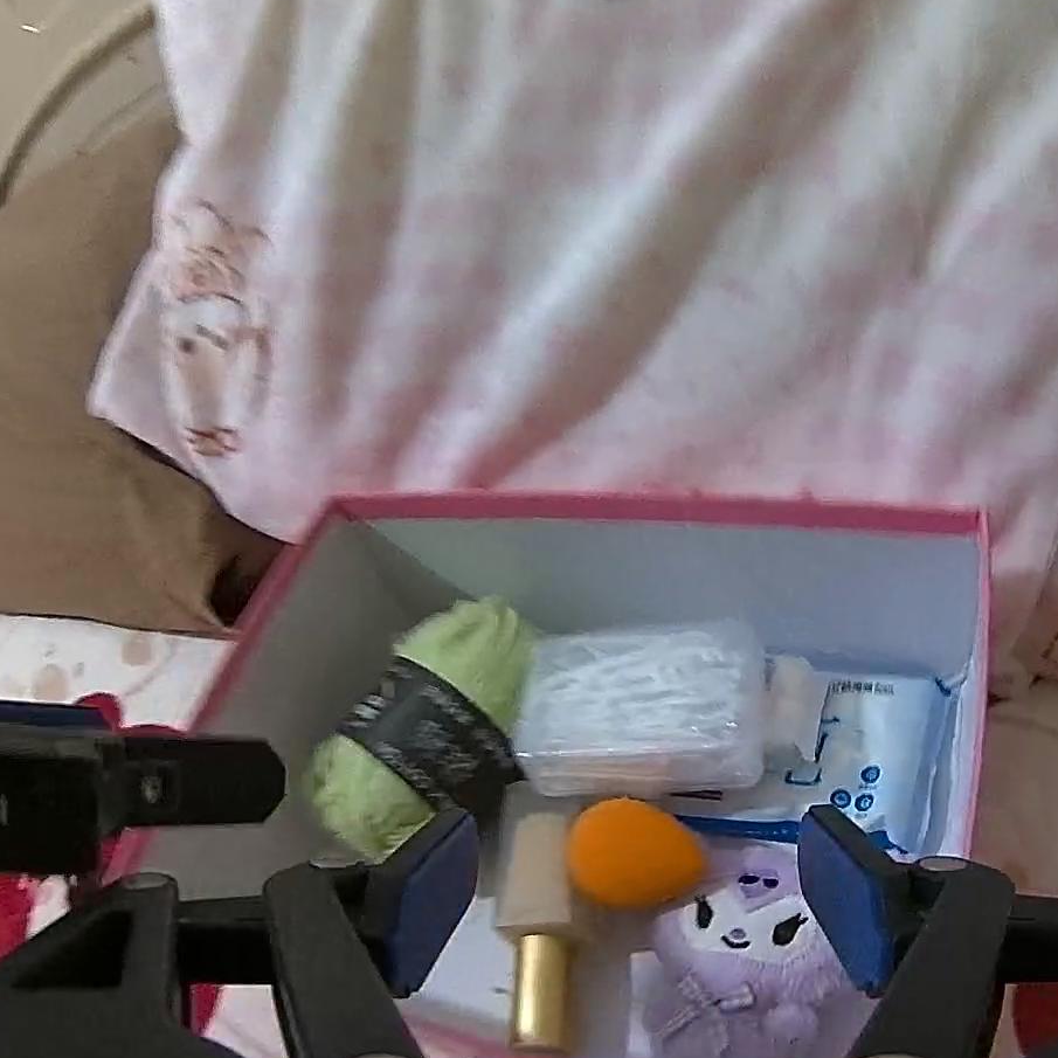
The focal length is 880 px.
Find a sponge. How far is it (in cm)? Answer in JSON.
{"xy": [629, 852], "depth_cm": 30.7}
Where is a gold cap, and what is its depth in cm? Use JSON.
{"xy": [538, 1010], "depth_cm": 29.3}
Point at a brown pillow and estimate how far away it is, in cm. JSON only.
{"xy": [18, 504], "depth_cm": 47.5}
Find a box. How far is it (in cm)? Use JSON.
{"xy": [375, 546], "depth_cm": 41.0}
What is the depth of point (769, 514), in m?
0.318
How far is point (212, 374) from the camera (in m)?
0.397
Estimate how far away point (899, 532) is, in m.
0.304
